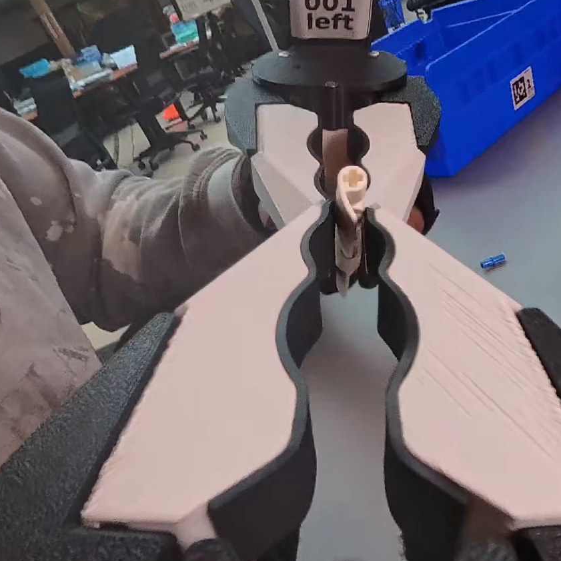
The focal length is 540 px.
1. Please compute the straight-line distance between pixel (114, 443) and pixel (51, 473). Measure in mm.
About 8 millimetres, straight-line.
2. Please compute the straight-line distance between pixel (475, 409) and pixel (495, 142). Measure in mm.
About 484 millimetres, straight-line.
3. Please compute the straight-line distance between pixel (248, 421) and pixel (276, 376). Measure in mm.
About 9 millimetres, straight-line.
4. depth of pixel (51, 473)
Measure in mm.
About 74 millimetres from the camera.
5. I'd like the distance from the camera to pixel (456, 115). Measure in mm.
It's about 450 millimetres away.
6. farther from camera: pixel (475, 409) than pixel (495, 142)? Reply YES or NO.
NO
7. what is distance of pixel (276, 376) to the camera
Measure in mm.
Pixel (276, 376) sits about 84 millimetres away.
